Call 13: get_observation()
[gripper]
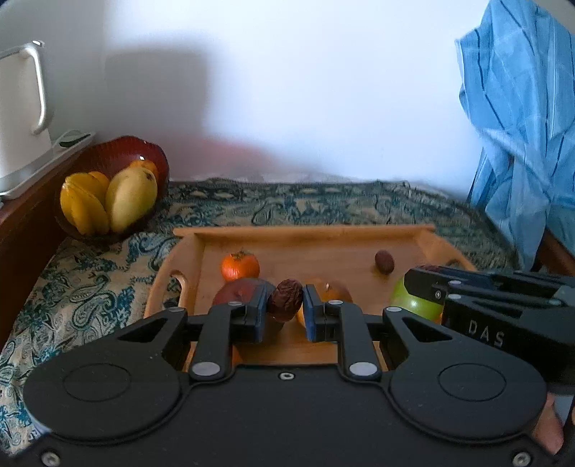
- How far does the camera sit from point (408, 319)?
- 0.086 m
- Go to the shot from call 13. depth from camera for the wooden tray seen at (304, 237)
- 0.351 m
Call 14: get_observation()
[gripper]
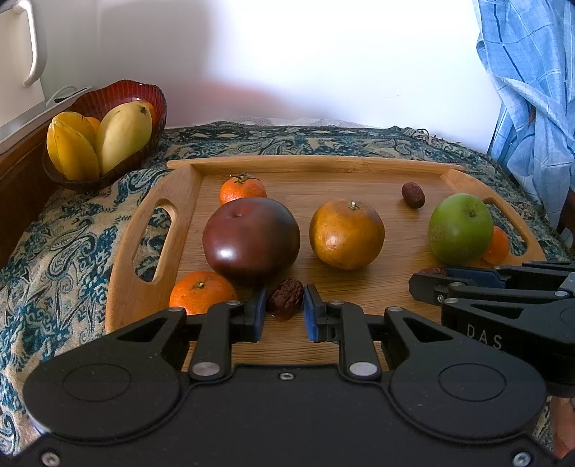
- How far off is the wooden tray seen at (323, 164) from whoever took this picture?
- 0.295 m
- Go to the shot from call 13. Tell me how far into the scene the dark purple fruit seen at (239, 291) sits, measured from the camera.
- 0.221 m
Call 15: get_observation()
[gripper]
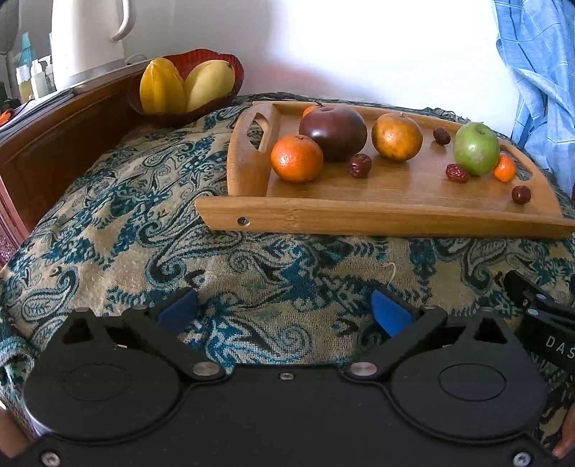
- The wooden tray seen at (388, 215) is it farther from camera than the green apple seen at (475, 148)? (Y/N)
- N
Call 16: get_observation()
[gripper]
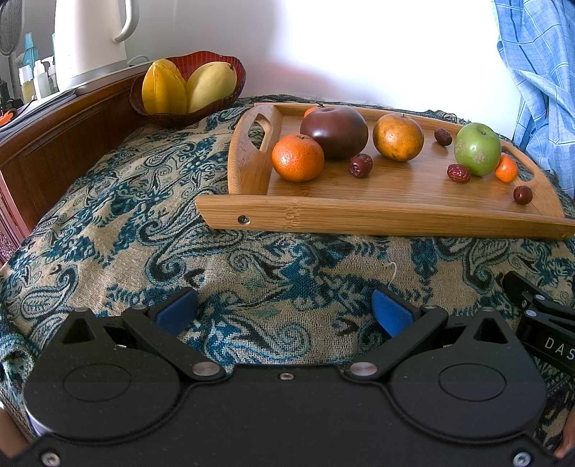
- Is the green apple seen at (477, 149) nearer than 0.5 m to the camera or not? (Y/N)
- Y
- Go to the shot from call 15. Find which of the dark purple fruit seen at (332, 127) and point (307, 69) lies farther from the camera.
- Point (307, 69)
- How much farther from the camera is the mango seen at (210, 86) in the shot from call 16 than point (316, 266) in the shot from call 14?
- 0.173 m
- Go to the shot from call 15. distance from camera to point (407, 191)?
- 0.217 m
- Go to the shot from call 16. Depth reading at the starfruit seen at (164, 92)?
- 0.347 m
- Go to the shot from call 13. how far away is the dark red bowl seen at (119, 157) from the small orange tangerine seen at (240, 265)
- 0.342 m
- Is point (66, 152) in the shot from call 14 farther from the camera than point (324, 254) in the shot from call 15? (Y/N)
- Y
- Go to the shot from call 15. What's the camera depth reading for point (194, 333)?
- 0.134 m
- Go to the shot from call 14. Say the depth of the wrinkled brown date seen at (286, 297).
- 0.153 m
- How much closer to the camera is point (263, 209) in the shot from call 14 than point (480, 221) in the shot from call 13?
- 0.300 m
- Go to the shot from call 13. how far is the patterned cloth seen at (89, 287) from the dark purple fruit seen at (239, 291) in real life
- 0.217 m
